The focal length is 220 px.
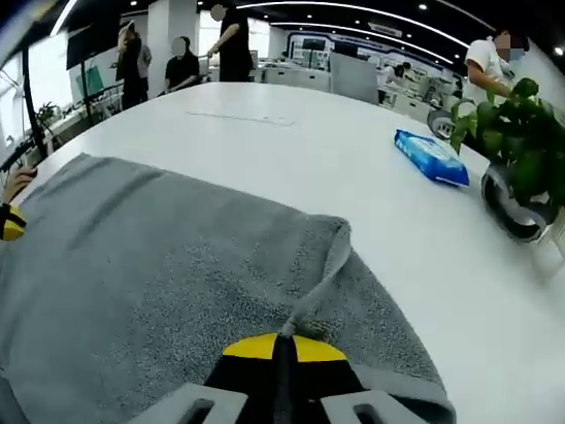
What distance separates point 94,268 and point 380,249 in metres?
0.264

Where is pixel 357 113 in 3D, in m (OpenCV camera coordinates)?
(0.229, -0.307, 0.597)

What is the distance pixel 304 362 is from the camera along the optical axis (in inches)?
2.87

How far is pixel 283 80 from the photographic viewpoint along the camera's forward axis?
7.670 ft

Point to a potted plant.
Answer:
(525, 165)

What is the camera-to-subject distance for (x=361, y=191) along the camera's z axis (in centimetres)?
25.1

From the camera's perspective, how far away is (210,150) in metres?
0.309

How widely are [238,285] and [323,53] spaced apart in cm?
583.2

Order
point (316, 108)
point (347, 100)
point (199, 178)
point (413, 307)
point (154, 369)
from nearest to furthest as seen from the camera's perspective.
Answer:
point (154, 369)
point (413, 307)
point (199, 178)
point (316, 108)
point (347, 100)

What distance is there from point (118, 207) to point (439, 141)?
0.824 m

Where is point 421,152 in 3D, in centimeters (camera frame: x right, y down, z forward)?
(25.5, -11.7, 33.5)

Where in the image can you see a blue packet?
(431, 157)

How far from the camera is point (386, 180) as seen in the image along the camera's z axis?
283mm

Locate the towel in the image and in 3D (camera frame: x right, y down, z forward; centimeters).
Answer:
[148,279], at (-10.2, 4.9, 13.8)

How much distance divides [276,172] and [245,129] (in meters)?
0.173

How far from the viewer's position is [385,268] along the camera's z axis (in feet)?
0.542

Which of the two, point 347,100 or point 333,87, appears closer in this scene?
point 347,100

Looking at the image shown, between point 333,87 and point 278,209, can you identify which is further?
point 333,87

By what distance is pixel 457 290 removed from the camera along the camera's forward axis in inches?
5.79

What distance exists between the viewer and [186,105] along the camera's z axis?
56.8 cm
